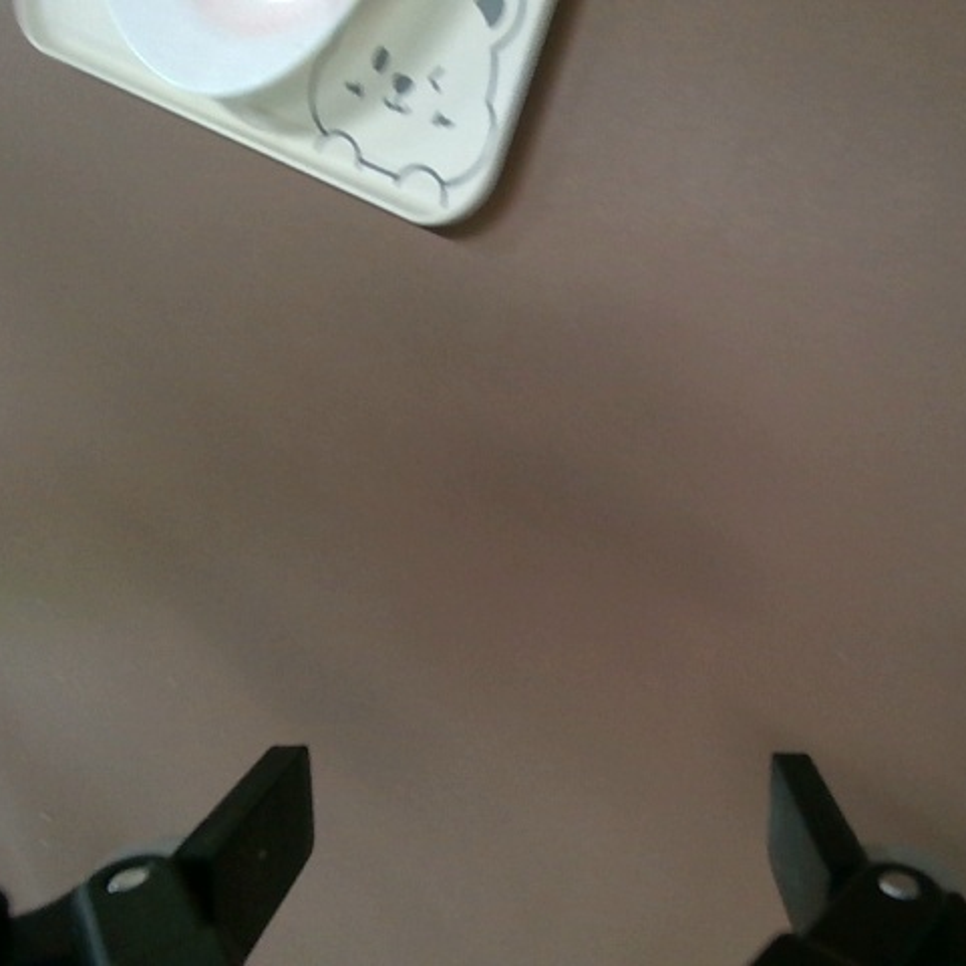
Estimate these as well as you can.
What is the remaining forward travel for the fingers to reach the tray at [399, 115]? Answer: 21.7 cm
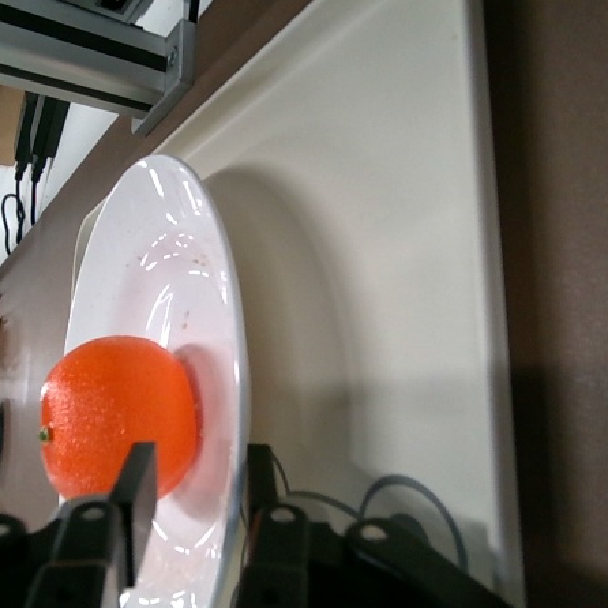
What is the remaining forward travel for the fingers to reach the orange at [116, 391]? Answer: 4.6 cm
